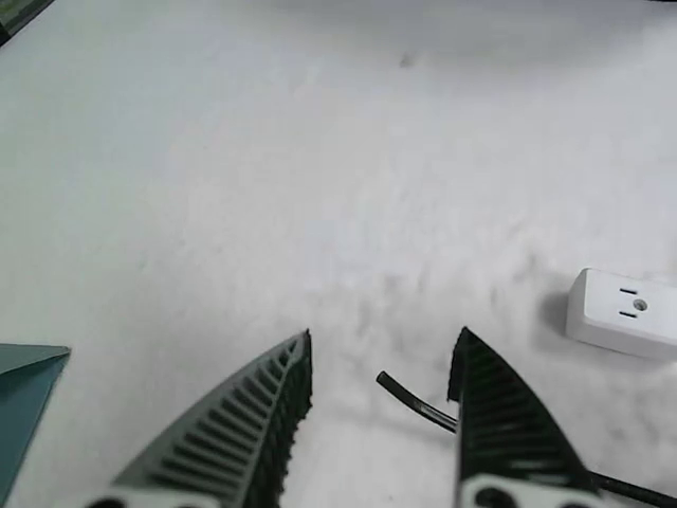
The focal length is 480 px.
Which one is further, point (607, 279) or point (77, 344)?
point (77, 344)

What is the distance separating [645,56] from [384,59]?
0.597 feet

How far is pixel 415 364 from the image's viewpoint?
0.225m

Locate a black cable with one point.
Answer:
[416, 403]

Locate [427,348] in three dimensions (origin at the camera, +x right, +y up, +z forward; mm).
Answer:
(43, -45, 229)

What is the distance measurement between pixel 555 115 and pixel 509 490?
0.939 feet

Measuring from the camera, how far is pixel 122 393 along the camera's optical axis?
23.1 centimetres

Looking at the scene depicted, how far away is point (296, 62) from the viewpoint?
0.367 meters

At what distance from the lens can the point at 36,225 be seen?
0.298 metres

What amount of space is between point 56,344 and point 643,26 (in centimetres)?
44.3

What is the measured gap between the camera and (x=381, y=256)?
0.261 m

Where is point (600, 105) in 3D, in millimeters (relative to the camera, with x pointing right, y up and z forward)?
(169, 96, 310)

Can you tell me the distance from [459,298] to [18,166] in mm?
308

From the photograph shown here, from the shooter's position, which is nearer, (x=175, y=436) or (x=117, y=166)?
(x=175, y=436)

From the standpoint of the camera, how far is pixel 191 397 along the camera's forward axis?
227 mm

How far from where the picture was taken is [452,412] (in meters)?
0.211

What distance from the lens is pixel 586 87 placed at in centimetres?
32.1
